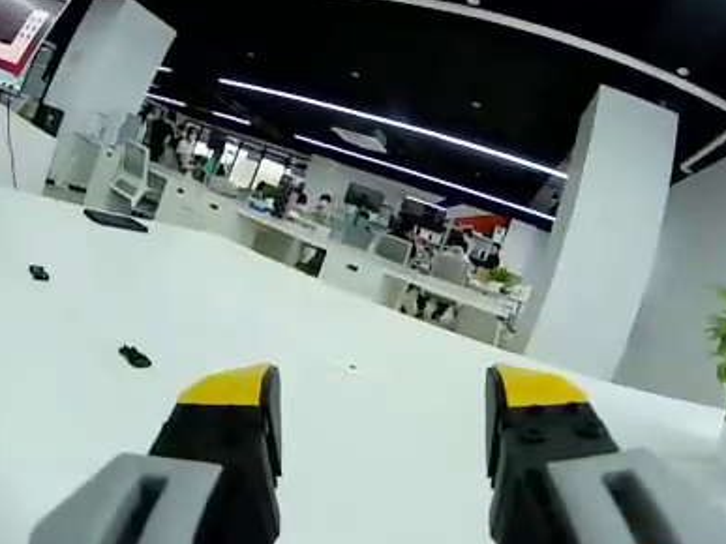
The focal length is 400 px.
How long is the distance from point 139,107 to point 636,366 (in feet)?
18.710

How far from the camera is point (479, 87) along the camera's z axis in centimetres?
312.6

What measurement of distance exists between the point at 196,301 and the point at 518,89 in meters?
3.237

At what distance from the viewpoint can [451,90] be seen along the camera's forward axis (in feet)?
11.153

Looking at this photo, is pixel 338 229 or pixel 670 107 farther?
pixel 338 229

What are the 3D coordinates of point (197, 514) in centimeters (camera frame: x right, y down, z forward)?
(-2.9, 4.4, 5.5)

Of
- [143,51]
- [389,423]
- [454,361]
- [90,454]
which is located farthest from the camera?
[143,51]

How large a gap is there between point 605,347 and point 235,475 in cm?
274.4

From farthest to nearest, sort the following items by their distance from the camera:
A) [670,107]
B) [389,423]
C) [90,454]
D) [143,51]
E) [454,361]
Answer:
[143,51], [670,107], [454,361], [389,423], [90,454]

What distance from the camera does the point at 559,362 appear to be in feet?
7.647

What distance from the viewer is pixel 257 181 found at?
13.452ft

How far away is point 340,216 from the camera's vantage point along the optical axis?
3.992 m

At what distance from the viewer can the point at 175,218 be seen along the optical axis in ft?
9.285

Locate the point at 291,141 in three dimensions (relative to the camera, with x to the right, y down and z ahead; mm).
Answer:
(-793, -1401, 4098)

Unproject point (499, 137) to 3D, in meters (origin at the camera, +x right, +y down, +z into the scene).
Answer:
(1.475, -1.412, 3.887)

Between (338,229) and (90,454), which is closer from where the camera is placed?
(90,454)

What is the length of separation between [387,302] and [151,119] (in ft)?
11.940

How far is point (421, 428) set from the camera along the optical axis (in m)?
0.404

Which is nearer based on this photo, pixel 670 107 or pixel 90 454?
pixel 90 454

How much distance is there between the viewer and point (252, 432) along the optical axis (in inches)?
3.29

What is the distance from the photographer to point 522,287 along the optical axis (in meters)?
4.145

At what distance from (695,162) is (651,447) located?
3.341m

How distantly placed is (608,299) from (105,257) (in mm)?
2630
